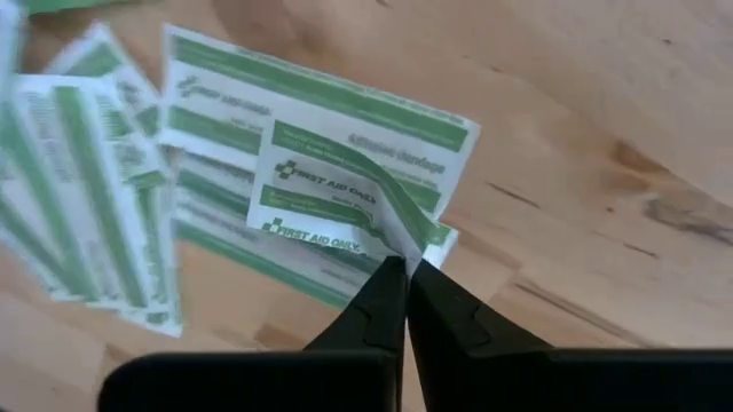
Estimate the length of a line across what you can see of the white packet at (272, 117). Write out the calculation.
True span: about 9.0 cm
Opposite edges: (165, 83), (458, 176)
Span in pixels = sqrt((458 - 165)^2 + (176 - 83)^2) = 307 px
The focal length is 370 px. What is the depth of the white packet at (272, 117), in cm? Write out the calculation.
Depth = focal length * true span / span in pixels = 370 * 9.0 / 307 = 10.8 cm
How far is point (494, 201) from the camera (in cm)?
10.9
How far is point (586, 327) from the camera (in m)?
0.123
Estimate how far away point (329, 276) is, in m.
0.130
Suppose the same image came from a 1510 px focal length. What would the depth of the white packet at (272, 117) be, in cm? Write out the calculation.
Depth = focal length * true span / span in pixels = 1510 * 9.0 / 307 = 44.3 cm
